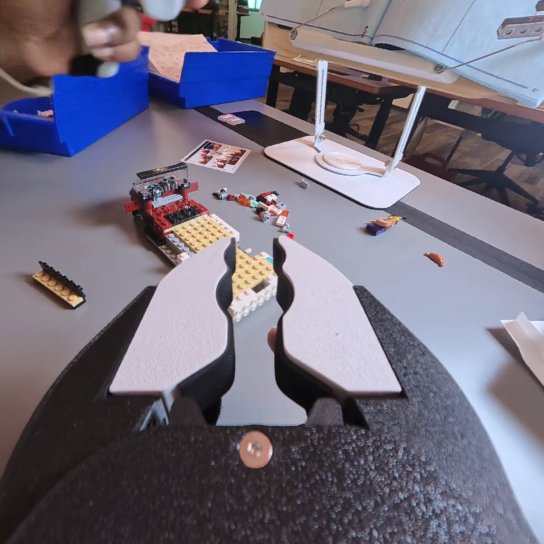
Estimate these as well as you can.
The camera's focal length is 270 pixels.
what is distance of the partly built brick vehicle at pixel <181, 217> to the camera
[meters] approximately 0.251 meters
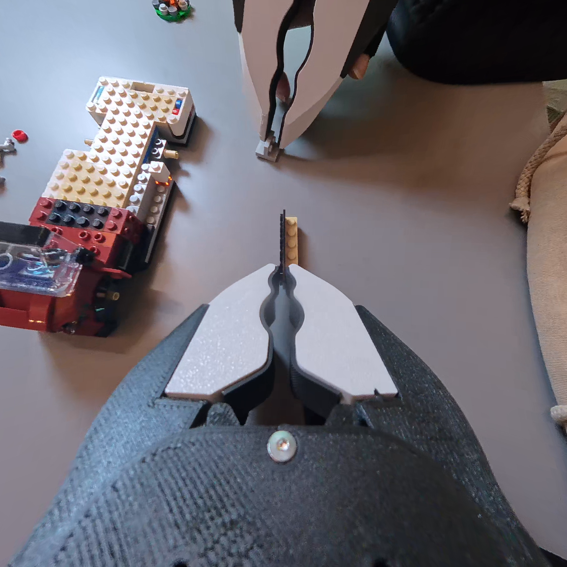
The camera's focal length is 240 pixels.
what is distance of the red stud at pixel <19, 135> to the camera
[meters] approximately 0.175 meters
